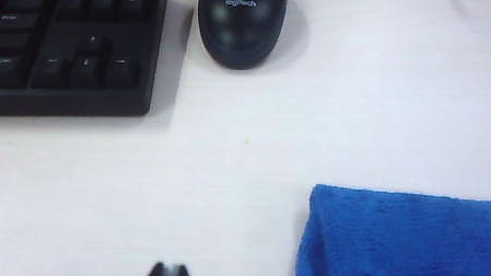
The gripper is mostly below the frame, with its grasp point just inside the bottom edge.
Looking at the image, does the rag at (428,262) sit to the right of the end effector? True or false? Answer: true
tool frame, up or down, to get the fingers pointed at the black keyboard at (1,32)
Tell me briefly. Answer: The gripper should go down.
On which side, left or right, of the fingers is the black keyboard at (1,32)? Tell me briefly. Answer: Pretty sure it's left.
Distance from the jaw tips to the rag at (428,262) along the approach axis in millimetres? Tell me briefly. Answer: I'd say 77 millimeters.
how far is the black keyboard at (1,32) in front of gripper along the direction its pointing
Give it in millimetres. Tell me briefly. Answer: 210 millimeters along the approach axis.
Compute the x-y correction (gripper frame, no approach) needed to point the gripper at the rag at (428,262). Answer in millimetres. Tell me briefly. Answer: Move 94 millimeters to the right and 88 millimeters down.
